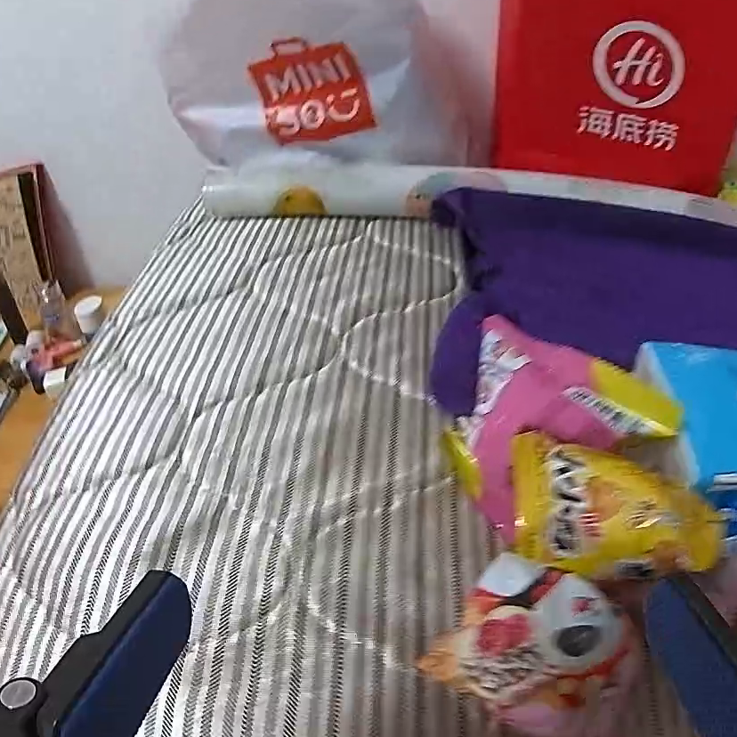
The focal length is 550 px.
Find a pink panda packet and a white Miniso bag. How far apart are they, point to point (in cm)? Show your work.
Pink panda packet: pixel (535, 385), depth ≈ 22.3 cm
White Miniso bag: pixel (293, 36), depth ≈ 33.3 cm
Offset in the image plane ≈ 31.1 cm
Depth offset = 33.3 - 22.3 = 11.0 cm
Total distance = √(offset in the image plane² + depth offset²) = √(31.1² + 11.0²) = 33.0 cm
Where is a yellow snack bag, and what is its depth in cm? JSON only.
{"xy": [595, 514], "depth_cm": 17.5}
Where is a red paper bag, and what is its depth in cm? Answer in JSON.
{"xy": [629, 48], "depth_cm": 36.8}
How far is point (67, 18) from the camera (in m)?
0.408
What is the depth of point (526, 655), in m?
0.146
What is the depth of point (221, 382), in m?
0.301
